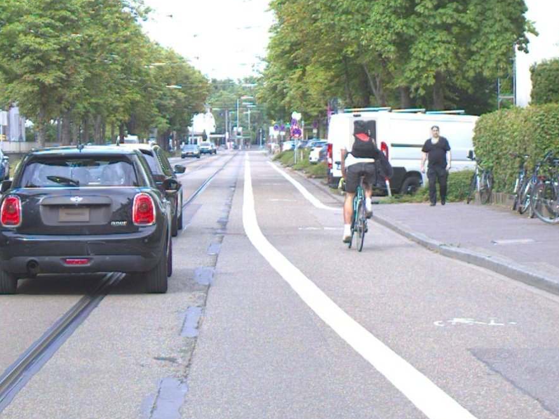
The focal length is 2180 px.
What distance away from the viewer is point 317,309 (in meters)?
19.2

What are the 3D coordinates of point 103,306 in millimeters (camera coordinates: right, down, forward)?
(-1600, 883, 19778)

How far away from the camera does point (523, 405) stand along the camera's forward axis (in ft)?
41.0

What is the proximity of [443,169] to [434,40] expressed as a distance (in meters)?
15.5

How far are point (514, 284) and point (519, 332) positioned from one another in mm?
5314

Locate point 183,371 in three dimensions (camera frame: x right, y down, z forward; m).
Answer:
(-0.62, 1.05, 14.13)

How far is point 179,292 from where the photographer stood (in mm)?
20477

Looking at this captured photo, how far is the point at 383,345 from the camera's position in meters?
15.9

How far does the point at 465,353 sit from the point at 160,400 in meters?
3.39

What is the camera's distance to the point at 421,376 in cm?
1394

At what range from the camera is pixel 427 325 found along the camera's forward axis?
17716mm

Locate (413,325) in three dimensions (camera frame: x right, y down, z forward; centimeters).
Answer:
(108, 93, 1770)

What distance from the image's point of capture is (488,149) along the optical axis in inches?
2158

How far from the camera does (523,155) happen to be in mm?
44460

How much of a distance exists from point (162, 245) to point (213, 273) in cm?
398

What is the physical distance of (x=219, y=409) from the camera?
12312mm
